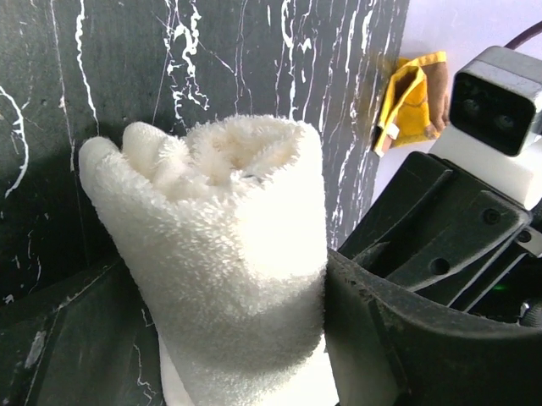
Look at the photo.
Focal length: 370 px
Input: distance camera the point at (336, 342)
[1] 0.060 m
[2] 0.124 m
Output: 2
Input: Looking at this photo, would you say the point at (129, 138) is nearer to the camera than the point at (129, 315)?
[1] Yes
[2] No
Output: 1
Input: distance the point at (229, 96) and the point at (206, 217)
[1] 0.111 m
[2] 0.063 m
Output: 1
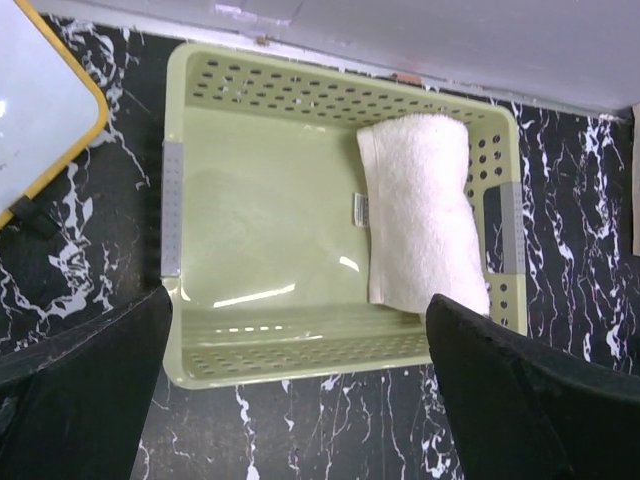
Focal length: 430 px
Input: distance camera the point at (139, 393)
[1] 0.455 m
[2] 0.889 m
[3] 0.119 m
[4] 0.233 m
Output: 3
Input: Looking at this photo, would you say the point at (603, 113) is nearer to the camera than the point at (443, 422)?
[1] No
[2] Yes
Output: 1
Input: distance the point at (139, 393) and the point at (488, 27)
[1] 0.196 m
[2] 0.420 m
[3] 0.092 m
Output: 2
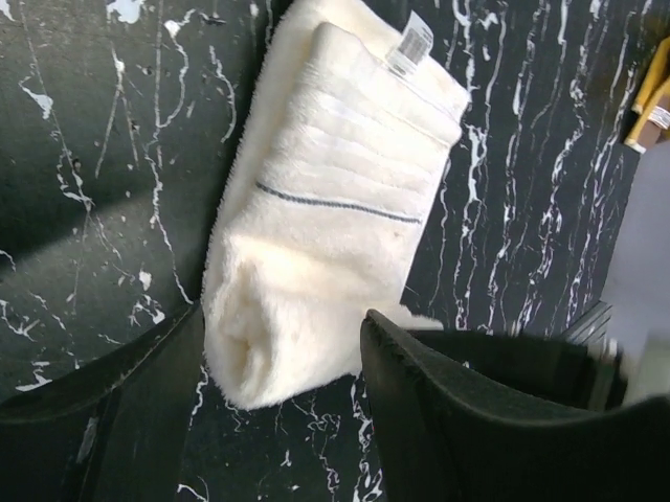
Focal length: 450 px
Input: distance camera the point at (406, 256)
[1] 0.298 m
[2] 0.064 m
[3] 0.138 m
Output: 1
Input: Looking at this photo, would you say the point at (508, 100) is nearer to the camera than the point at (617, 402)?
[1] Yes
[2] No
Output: 2
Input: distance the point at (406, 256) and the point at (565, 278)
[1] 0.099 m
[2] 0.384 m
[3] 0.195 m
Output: 2
